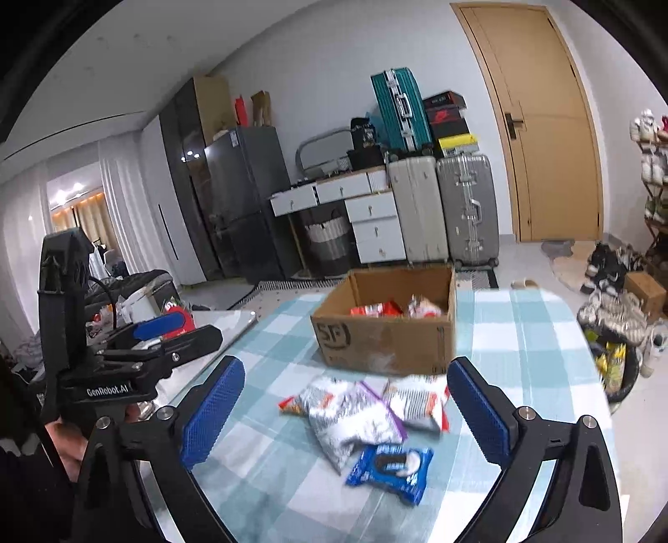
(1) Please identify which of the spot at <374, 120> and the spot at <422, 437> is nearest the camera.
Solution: spot at <422, 437>
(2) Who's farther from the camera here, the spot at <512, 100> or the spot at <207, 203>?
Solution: spot at <207, 203>
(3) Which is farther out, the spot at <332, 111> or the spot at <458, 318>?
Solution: spot at <332, 111>
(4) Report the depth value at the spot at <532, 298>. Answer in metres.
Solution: 0.41
